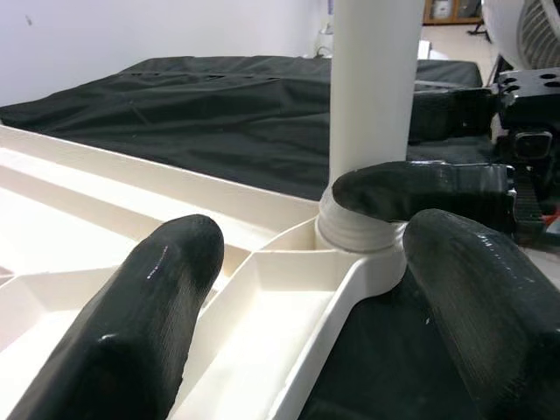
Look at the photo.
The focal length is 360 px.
The spot at pixel (247, 165) appears at a camera distance of 33 cm.
The spot at pixel (295, 334) appears at a camera distance of 17 cm.
The spot at pixel (500, 258) appears at a camera distance of 7 cm.
The spot at pixel (239, 289) appears at a camera distance of 18 cm.
The spot at pixel (161, 400) appears at a camera distance of 6 cm.
The spot at pixel (176, 342) appears at a camera distance of 7 cm.
From the lens, the spot at pixel (118, 272) is about 7 cm away.
